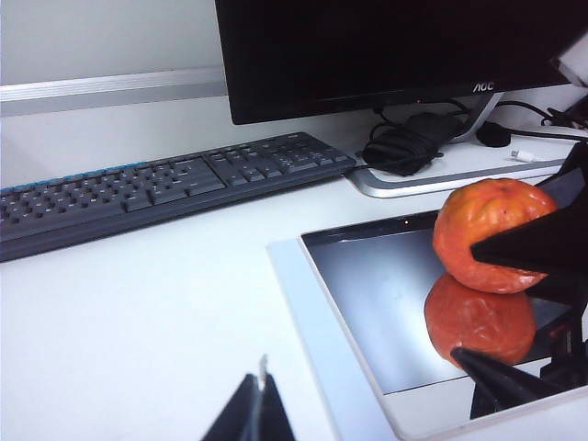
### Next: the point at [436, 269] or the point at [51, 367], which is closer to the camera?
The point at [51, 367]

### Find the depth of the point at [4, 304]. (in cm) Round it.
30 cm

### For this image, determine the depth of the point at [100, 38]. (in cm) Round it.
49 cm

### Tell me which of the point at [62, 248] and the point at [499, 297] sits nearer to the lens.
The point at [499, 297]

